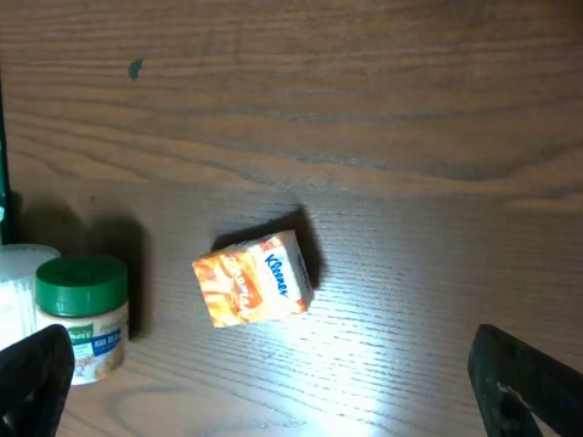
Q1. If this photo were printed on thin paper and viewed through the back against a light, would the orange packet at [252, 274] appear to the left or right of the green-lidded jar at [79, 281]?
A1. Left

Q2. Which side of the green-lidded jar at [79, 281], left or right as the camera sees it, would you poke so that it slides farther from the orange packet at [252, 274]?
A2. Right

